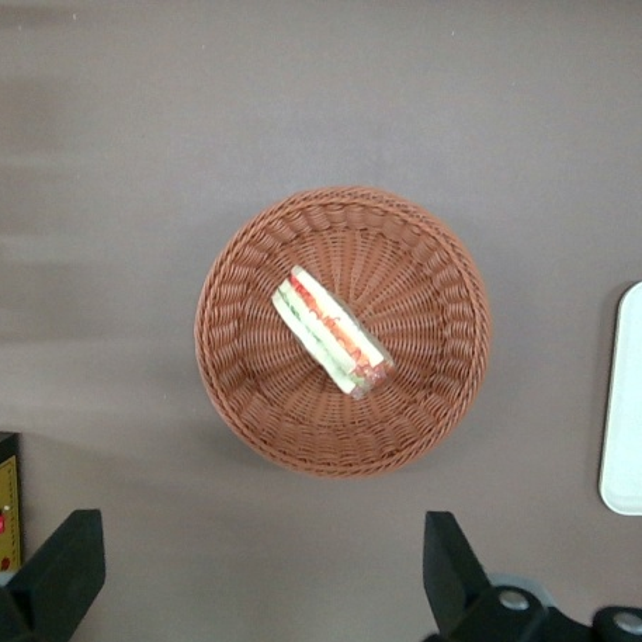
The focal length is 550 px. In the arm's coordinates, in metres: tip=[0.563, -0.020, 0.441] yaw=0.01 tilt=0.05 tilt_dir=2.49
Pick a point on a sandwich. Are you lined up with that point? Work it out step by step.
Sandwich: pixel (333, 332)
Where the gripper would land: (307, 350)
Offset right in the image ≈ 0.023 m
Offset up in the image ≈ 0.018 m
Image right, in the arm's axes = (cos(yaw), sin(yaw)) = (cos(0.01), sin(0.01)) = (1.000, 0.010)
Image up, in the arm's axes = (-sin(yaw), cos(yaw)) = (-0.010, 1.000)
Move = offset right × image right + offset up × image up = 0.023 × (1.000, 0.010) + 0.018 × (-0.010, 1.000) = (0.023, 0.018) m
Target = tip + move = (0.563, -0.020) + (0.023, 0.018) = (0.586, -0.002) m
Length of the move = √(0.023² + 0.018²) = 0.029 m
Lined up (within 0.02 m)? 0.029 ≥ 0.02, so no
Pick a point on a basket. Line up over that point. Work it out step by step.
Basket: pixel (417, 281)
Where the gripper would land: (307, 350)
Offset right in the image ≈ 0.114 m
Offset up in the image ≈ 0.060 m
Image right, in the arm's axes = (cos(yaw), sin(yaw)) = (cos(0.01), sin(0.01)) = (1.000, 0.010)
Image up, in the arm's axes = (-sin(yaw), cos(yaw)) = (-0.010, 1.000)
Move = offset right × image right + offset up × image up = 0.114 × (1.000, 0.010) + 0.060 × (-0.010, 1.000) = (0.113, 0.061) m
Target = tip + move = (0.563, -0.020) + (0.113, 0.061) = (0.676, 0.041) m
Length of the move = √(0.113² + 0.061²) = 0.128 m
Lined up before the move (within 0.02 m)? 0.128 ≥ 0.02, so no
